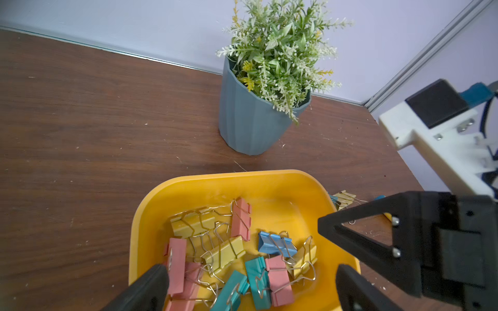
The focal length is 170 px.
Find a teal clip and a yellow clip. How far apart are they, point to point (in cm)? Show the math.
Teal clip: pixel (255, 266), depth ≈ 22.1 cm
Yellow clip: pixel (194, 223), depth ≈ 22.0 cm
Difference across the image ≈ 9.2 cm
Depth difference = 22.1 - 22.0 = 0.1 cm
Total distance = sqrt(difference across the image^2 + depth difference^2) = sqrt(9.2^2 + 0.1^2) = 9.2 cm
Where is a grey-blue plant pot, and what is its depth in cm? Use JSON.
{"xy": [253, 125], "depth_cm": 25.3}
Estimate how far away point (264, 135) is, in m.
0.269
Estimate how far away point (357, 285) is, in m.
0.074
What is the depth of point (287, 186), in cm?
28.3
